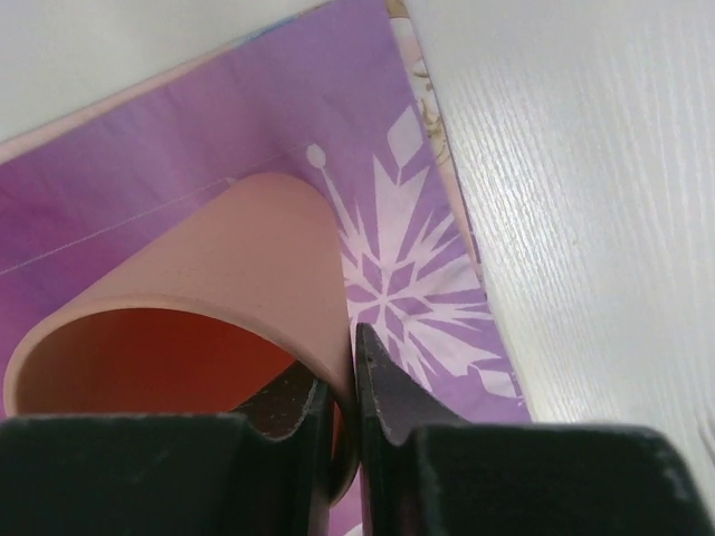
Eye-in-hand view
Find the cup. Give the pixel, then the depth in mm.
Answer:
<201, 279>, 101 mm
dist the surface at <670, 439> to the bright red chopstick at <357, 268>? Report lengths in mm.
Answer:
No bright red chopstick in this image
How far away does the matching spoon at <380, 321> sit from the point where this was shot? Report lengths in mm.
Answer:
No matching spoon in view
